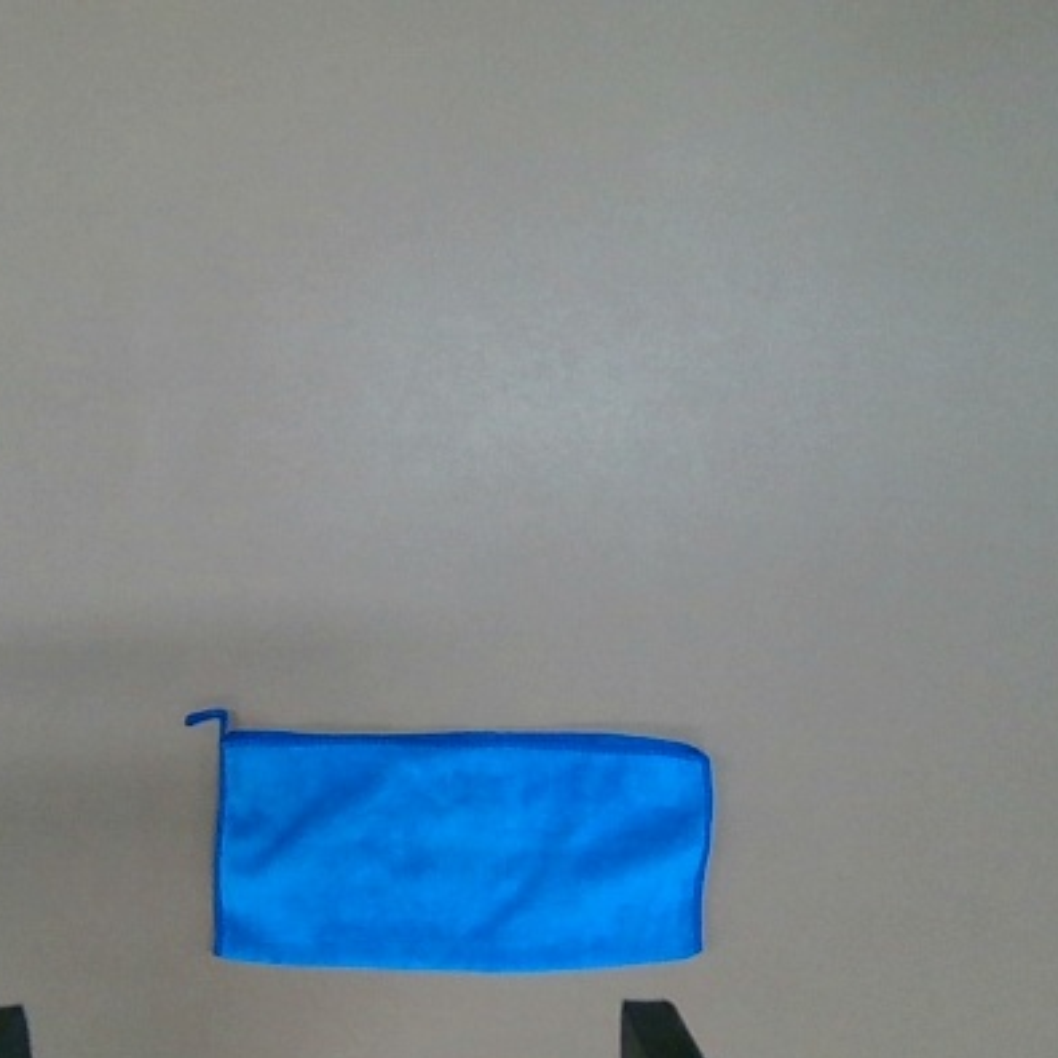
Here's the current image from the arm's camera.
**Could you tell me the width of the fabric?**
about 14.9 centimetres

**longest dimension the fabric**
about 30.0 centimetres

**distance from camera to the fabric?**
about 63.6 centimetres

